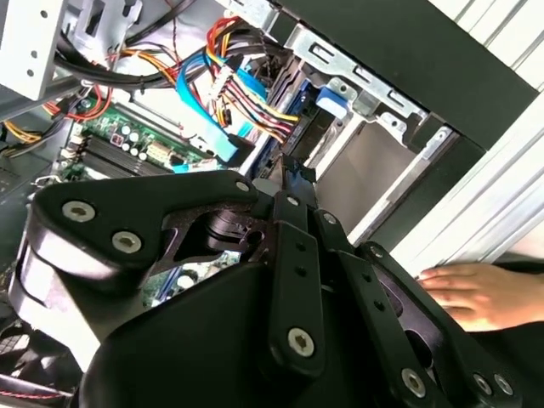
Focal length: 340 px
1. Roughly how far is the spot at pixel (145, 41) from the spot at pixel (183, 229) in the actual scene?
about 0.269 metres
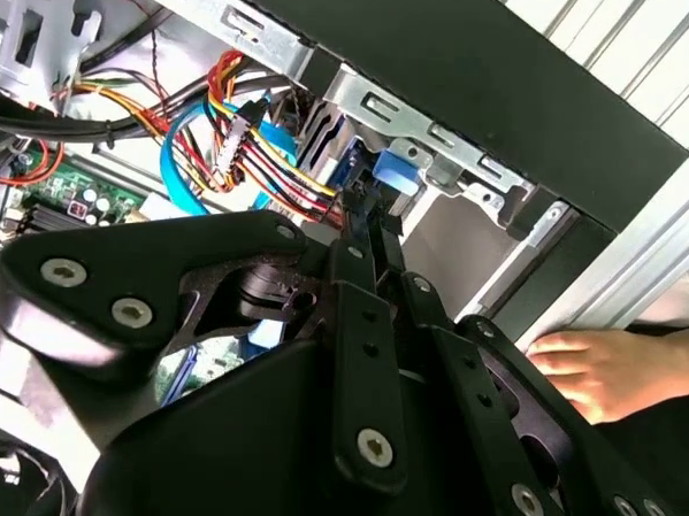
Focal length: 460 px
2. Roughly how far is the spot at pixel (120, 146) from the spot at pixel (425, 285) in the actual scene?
about 0.252 metres
